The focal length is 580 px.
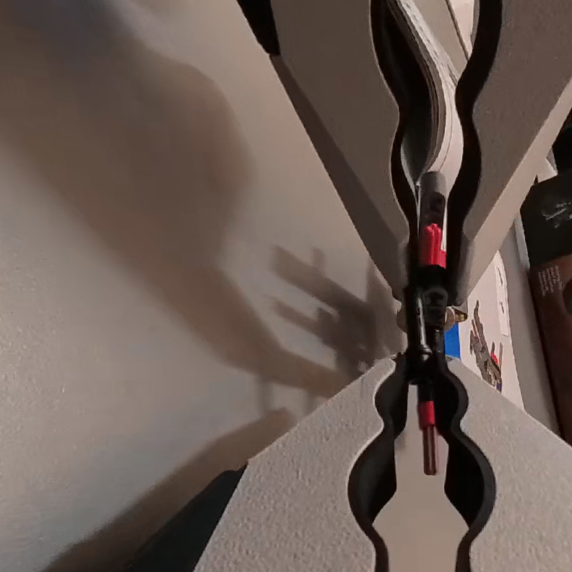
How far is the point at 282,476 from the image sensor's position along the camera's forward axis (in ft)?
0.299

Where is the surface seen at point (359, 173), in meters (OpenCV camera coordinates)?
(0.017, -0.022, 0.132)

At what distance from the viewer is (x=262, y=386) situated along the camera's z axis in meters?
0.154

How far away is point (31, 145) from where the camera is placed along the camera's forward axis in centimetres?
12.9

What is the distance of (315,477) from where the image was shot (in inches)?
3.54

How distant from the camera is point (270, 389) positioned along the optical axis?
0.155 m

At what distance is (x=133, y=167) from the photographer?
0.148m

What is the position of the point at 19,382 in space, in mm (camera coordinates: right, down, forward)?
(-42, 18, 108)

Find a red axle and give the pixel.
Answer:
[426, 422]

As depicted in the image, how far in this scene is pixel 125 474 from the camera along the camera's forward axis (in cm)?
11.5

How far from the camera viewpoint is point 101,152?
142 mm
